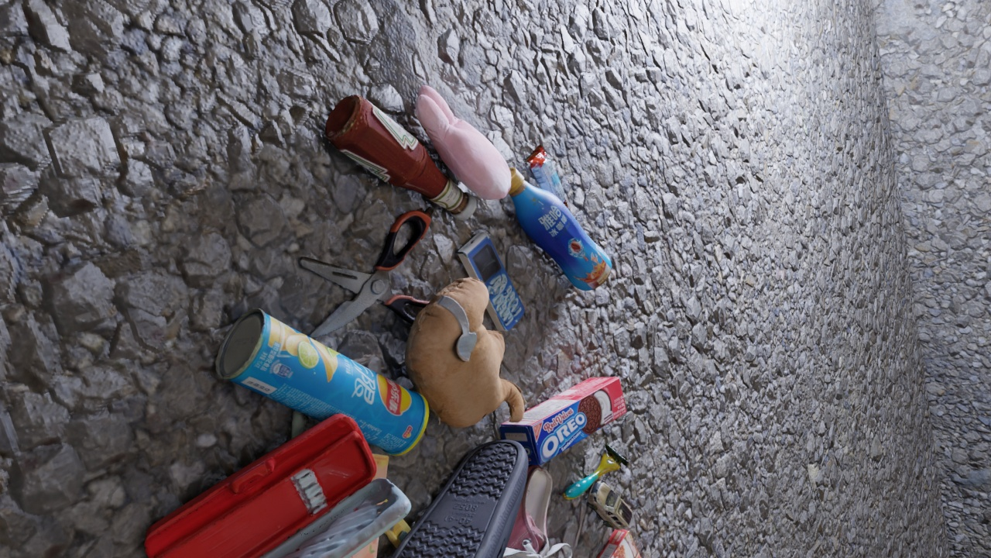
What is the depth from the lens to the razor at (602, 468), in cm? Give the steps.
Opposite edges: (612, 448), (566, 499)
Physical span parallel to the image plane ≈ 9.9 cm
Span in the image = √((612 − 566)² + (499 − 448)²) = 69 px
Focal length ≈ 710 px
Depth = focal length × physical span / span in the image = 710 × 9.9 / 69 = 101.9 cm
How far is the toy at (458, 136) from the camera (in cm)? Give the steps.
Opposite edges: (417, 96), (507, 196)
Physical span parallel to the image plane ≈ 15.7 cm
Span in the image = √((507 − 417)² + (196 − 96)²) = 135 px
Depth = focal length × physical span / span in the image = 710 × 15.7 / 135 = 82.6 cm
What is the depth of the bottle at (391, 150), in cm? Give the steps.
Opposite edges: (332, 109), (473, 213)
Physical span parallel to the image plane ≈ 19.5 cm
Span in the image = √((473 − 332)² + (213 − 109)²) = 175 px
Depth = focal length × physical span / span in the image = 710 × 19.5 / 175 = 79.1 cm
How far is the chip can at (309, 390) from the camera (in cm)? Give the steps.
Opposite edges: (225, 337), (423, 435)
Physical span parallel to the image plane ≈ 21.7 cm
Span in the image = √((423 − 225)² + (435 − 337)²) = 221 px
Depth = focal length × physical span / span in the image = 710 × 21.7 / 221 = 69.7 cm
